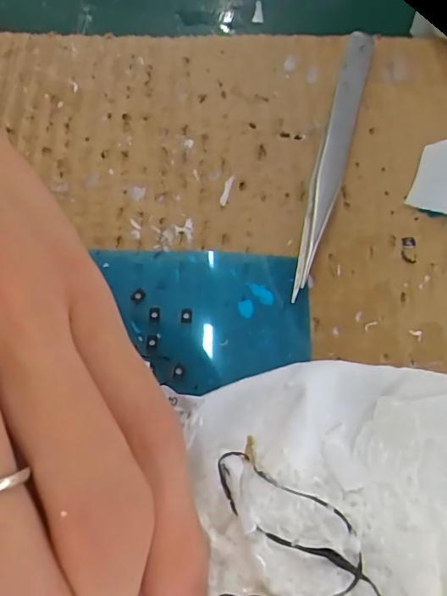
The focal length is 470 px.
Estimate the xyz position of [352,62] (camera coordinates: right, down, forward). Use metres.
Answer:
(0.044, -0.080, 0.160)

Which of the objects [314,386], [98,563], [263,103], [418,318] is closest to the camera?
[98,563]

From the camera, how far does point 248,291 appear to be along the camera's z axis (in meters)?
0.132

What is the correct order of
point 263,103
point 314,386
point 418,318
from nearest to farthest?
point 314,386
point 418,318
point 263,103

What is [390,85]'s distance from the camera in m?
0.160

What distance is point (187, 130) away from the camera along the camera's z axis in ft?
0.501

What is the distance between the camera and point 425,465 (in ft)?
0.370

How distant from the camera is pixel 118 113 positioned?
15.5cm

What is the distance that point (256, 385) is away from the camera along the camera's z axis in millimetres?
115

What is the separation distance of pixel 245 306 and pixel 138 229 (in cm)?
3.9

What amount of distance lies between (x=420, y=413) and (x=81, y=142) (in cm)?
12.6

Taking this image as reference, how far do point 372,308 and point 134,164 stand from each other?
0.276 ft

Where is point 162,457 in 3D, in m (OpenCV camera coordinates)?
(-0.011, 0.029, 0.087)

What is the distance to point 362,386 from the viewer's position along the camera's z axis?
11.8 cm

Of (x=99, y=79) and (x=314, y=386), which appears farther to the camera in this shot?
(x=99, y=79)

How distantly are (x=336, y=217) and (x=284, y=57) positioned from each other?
6.5cm

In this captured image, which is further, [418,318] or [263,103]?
[263,103]

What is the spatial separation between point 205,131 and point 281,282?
0.058m

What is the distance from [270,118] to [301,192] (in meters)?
0.029

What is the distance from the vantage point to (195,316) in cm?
12.9

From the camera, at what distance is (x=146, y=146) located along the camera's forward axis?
150 mm

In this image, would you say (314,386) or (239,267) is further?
(239,267)

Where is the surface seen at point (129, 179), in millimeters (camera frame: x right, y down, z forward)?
(-29, -37, 145)
